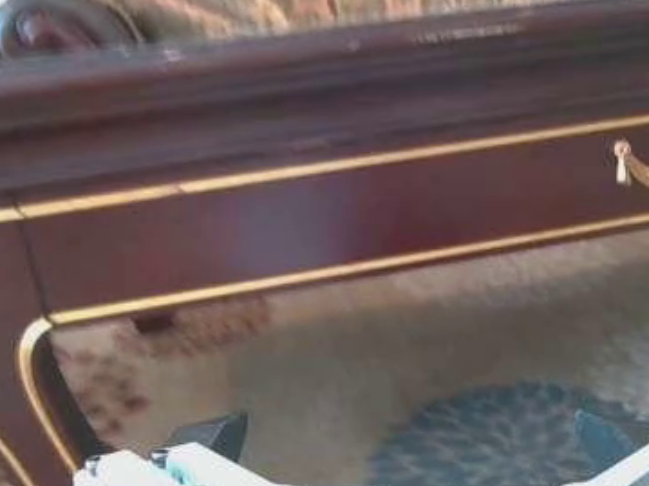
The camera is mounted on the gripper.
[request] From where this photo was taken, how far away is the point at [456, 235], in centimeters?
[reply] 62.3 cm.
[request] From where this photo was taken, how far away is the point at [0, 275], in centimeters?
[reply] 58.0 cm.
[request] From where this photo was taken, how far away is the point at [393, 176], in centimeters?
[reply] 59.7 cm.
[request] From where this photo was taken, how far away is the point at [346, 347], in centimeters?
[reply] 118.7 cm.
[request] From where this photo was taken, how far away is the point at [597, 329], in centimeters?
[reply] 111.5 cm.
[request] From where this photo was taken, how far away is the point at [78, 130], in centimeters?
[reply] 54.6 cm.
